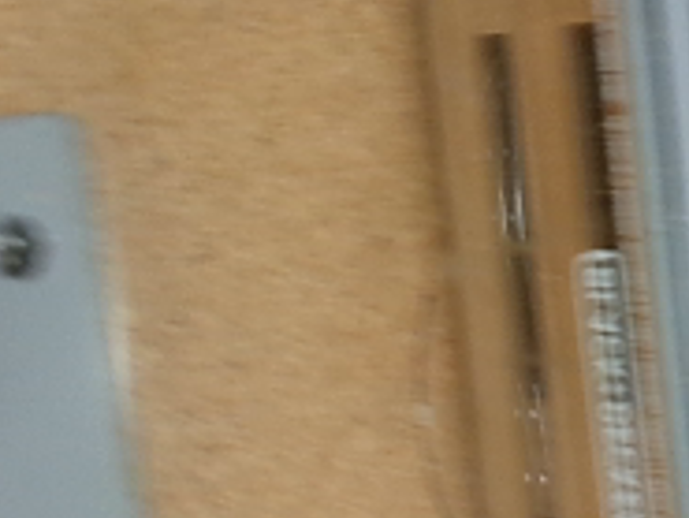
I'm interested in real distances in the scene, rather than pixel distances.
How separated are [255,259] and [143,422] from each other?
4.1 centimetres

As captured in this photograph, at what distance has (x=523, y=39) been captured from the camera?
0.861 feet

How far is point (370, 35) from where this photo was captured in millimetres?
265

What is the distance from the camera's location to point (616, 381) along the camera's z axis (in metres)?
0.231

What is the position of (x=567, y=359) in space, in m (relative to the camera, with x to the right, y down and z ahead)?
(0.054, 0.024, 0.271)

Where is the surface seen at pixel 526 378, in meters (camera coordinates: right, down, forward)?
(0.045, 0.030, 0.280)

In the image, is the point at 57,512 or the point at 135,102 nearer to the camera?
the point at 57,512

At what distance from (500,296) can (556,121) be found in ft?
0.153

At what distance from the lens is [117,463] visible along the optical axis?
0.134 metres

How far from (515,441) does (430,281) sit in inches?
1.81

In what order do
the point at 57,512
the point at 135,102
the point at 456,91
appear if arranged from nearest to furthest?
1. the point at 57,512
2. the point at 135,102
3. the point at 456,91

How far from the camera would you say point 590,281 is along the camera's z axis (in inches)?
9.03

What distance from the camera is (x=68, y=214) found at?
131 millimetres

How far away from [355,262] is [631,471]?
7.7 cm

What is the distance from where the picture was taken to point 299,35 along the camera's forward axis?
249 mm

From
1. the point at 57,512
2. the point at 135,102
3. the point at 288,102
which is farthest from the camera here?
the point at 288,102

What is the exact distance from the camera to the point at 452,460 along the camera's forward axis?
0.289 metres

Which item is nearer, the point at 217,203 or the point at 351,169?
the point at 217,203

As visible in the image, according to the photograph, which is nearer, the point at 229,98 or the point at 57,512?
the point at 57,512

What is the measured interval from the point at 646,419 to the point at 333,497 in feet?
0.235

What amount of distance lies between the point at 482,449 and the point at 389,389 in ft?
0.120

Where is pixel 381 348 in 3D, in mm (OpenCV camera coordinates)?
(9, 21, 269)

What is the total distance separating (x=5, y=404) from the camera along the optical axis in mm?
129
